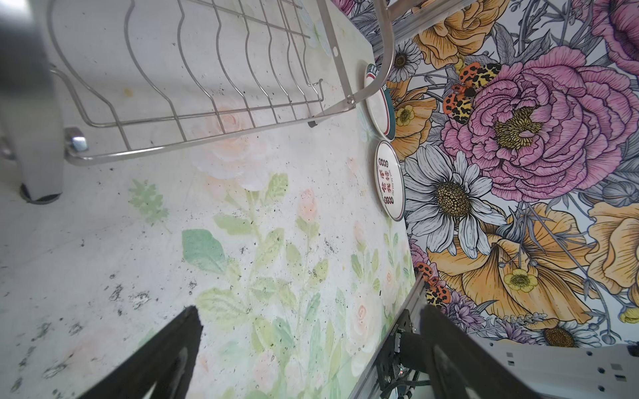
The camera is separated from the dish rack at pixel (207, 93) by 23.0 cm.
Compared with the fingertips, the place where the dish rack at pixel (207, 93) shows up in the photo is higher.
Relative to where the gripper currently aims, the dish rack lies 10.8 cm to the left and 7.0 cm up.
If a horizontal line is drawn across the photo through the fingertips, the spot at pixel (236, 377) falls below it.
